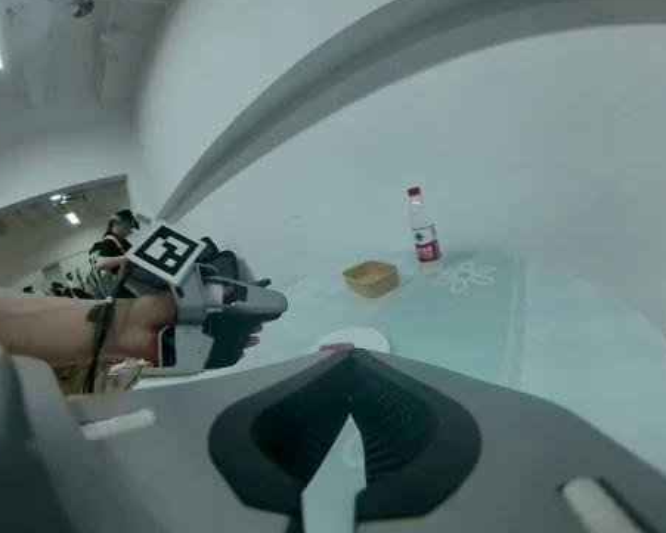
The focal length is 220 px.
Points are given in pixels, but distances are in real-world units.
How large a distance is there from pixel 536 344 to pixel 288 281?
1.19 m

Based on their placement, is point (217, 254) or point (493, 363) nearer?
point (493, 363)

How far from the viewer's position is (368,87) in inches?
24.97

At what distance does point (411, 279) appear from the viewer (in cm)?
56.6

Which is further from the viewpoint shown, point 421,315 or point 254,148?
point 254,148

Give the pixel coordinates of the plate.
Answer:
[364,344]

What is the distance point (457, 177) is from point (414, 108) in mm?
266

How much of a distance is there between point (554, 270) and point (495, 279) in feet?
0.44

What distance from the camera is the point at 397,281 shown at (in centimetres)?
56.0

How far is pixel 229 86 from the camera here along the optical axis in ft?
2.61

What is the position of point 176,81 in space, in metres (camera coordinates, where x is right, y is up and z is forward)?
(-1.103, 1.211, 1.074)

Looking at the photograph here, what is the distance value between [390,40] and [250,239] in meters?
1.26

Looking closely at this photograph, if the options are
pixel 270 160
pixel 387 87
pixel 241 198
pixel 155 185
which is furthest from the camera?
pixel 155 185

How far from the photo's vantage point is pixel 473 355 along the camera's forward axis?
0.27 meters

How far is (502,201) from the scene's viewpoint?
53.8 centimetres

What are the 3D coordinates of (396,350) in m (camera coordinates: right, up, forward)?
(0.100, -0.137, 0.343)

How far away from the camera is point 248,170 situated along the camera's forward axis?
3.807 ft

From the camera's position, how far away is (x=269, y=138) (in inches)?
38.82
